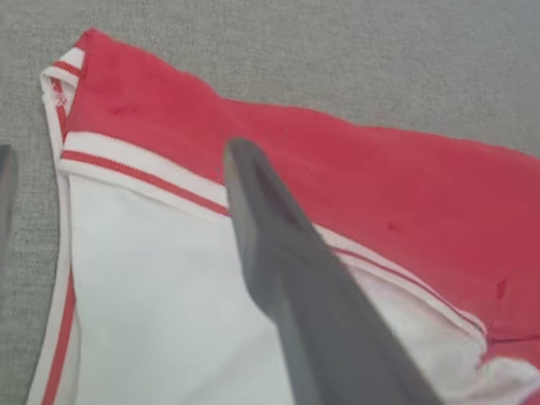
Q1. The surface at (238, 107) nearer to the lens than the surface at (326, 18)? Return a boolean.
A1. True

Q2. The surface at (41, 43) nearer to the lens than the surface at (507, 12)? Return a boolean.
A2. True

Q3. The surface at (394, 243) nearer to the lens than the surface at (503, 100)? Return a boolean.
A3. True

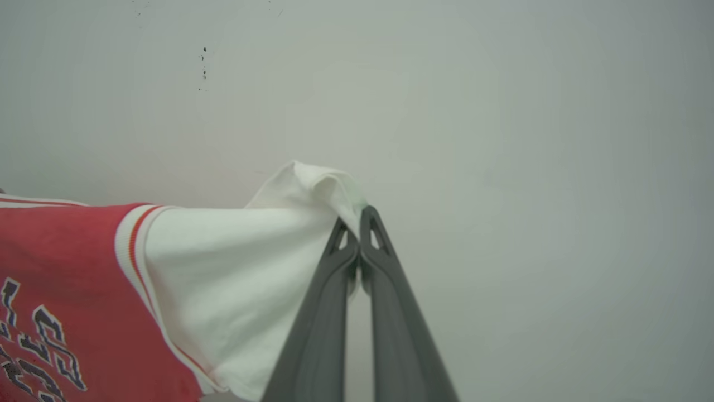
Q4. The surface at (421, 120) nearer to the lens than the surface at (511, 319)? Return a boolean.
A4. True

